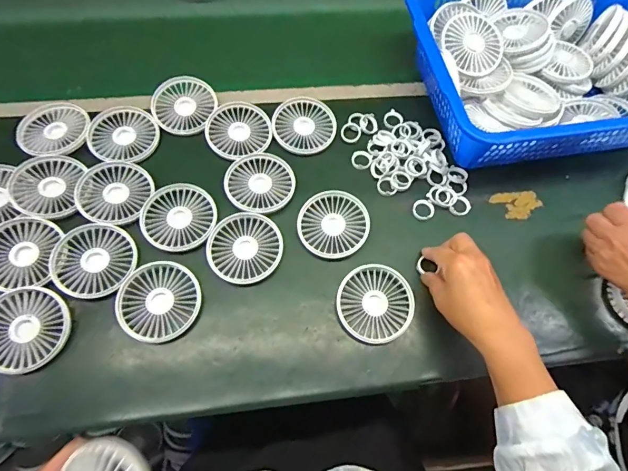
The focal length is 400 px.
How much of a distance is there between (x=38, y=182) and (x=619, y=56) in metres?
0.781

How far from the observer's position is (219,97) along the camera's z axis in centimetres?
56.7

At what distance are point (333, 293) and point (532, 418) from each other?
224mm

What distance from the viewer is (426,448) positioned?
0.991 meters

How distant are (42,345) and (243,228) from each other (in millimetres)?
239

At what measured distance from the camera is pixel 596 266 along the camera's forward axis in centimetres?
42.4

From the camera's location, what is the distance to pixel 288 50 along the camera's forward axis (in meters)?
0.703

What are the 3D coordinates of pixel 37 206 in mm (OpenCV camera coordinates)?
(-325, -34, 489)

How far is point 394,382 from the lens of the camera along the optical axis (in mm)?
426

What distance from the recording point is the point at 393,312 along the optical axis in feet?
1.472

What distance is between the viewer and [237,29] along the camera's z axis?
2.237 feet

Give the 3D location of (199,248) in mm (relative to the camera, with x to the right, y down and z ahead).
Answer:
(-133, 16, 476)

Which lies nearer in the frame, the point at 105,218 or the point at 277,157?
the point at 105,218

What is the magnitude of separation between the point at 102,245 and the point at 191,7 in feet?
1.465

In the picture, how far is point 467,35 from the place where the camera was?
510 millimetres

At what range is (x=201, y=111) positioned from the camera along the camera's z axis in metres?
0.564

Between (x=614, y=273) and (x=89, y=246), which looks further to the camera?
(x=89, y=246)

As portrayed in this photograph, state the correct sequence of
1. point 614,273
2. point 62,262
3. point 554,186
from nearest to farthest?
point 614,273
point 62,262
point 554,186

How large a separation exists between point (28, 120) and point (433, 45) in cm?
52.4

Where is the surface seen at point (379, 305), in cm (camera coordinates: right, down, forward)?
(7.5, 7.9, 44.9)

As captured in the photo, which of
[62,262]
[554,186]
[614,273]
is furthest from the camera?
[554,186]

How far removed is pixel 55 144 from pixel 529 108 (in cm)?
61.3

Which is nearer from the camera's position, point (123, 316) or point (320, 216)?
point (123, 316)
